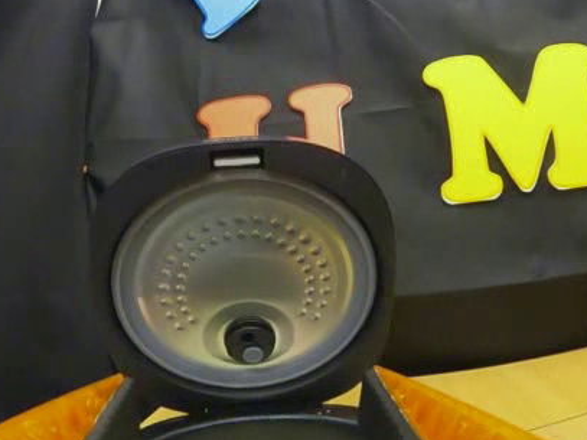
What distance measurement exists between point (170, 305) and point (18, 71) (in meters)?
0.787

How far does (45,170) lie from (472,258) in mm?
845

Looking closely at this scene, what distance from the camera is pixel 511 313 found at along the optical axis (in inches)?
28.51

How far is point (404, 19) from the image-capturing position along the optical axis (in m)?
0.772

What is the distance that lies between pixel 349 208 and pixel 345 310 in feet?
0.326

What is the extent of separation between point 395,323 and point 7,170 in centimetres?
80.1

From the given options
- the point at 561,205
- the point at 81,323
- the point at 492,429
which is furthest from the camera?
the point at 81,323

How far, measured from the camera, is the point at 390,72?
792 mm

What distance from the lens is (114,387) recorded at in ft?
0.463

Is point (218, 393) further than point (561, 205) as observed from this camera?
No

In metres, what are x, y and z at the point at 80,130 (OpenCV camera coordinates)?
(-0.477, -0.223, 0.931)

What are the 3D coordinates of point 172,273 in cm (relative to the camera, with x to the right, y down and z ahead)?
(-8.7, 4.5, 32.2)

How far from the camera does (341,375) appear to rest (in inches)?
14.16

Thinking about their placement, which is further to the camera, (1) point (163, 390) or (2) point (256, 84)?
(2) point (256, 84)

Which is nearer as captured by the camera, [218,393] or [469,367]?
[218,393]

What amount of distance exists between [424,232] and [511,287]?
0.620 ft

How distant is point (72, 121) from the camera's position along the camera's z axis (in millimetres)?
916

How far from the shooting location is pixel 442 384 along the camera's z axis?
0.699 meters

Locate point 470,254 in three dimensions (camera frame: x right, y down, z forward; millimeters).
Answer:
(301, 70, 737)

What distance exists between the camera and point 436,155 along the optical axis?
0.762 meters

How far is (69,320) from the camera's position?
34.00 inches

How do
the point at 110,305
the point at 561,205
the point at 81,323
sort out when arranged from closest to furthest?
the point at 110,305, the point at 561,205, the point at 81,323

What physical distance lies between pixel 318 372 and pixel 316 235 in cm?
13.5
